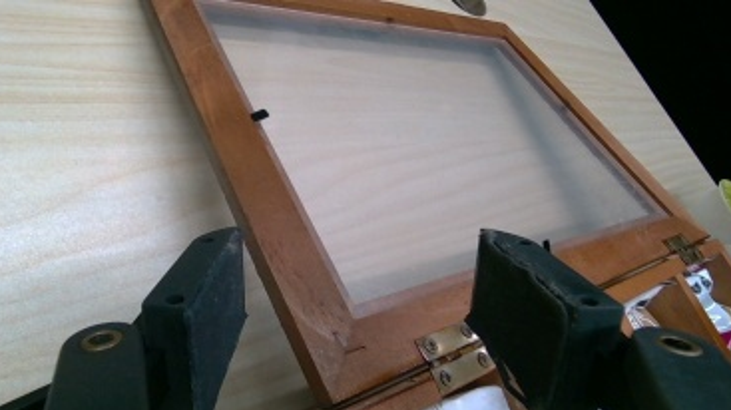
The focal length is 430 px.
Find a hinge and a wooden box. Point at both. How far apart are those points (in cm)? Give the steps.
Hinge: pixel (453, 349), depth ≈ 12.4 cm
Wooden box: pixel (403, 136), depth ≈ 23.4 cm
Difference in the image plane ≈ 8.7 cm
Depth difference = 23.4 - 12.4 = 11.0 cm
Distance = √(difference in the image plane² + depth difference²) = √(8.7² + 11.0²) = 14.0 cm
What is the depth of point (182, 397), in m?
0.072
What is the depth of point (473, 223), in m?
0.230
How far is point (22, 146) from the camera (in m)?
0.141
